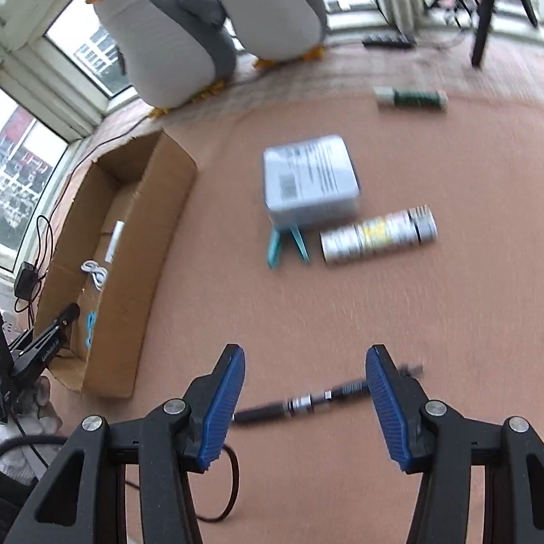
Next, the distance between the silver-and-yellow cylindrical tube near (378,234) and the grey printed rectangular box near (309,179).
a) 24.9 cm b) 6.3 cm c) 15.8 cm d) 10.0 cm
b
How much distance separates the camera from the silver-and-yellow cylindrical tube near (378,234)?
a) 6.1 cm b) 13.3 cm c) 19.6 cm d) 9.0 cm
c
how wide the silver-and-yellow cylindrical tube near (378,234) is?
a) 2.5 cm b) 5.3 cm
a
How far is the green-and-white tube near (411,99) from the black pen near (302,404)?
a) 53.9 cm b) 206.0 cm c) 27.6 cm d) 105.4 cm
c
